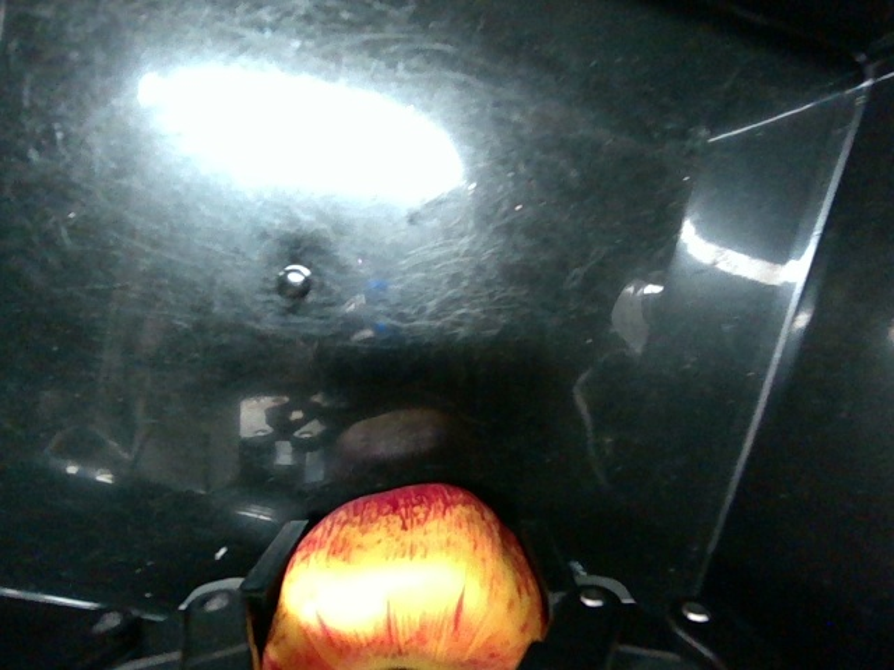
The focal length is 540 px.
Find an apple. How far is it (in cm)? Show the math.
Location: (411, 579)
Endpoints: (285, 577), (534, 577)
Span in the image = 534 - 285 = 249 px
Actual span: about 5.7 cm
Distance = focal length * actual span / span in the image = 540 * 5.7 / 249 = 12.4 cm
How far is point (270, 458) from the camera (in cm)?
15.5
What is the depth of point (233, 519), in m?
0.157
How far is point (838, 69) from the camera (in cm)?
15.2
